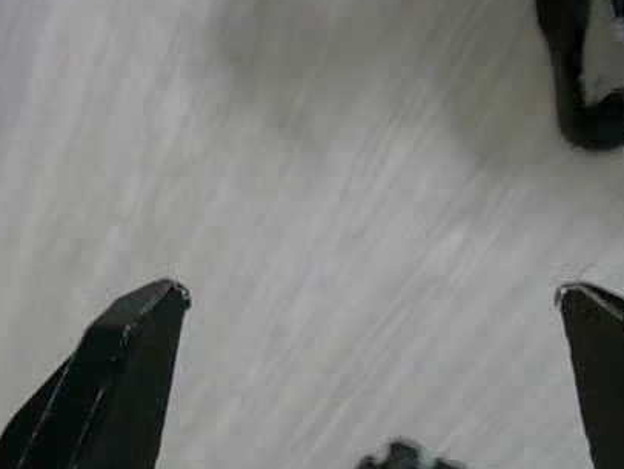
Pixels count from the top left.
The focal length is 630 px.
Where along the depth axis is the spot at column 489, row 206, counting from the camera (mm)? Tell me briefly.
Close to 485 millimetres.
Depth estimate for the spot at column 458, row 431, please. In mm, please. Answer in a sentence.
The camera is 564 millimetres from the spot at column 458, row 431.
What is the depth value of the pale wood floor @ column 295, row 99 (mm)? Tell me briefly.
Estimated at 485 millimetres.
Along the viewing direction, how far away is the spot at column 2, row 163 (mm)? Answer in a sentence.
I'd estimate 550 millimetres.
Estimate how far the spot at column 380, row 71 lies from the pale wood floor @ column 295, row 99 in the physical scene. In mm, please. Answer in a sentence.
It comes to 68 millimetres.
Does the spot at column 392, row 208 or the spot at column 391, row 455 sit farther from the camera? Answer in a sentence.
It would be the spot at column 391, row 455.
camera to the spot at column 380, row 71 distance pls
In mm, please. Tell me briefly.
Close to 466 millimetres.
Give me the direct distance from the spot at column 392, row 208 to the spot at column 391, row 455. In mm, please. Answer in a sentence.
It comes to 247 millimetres.
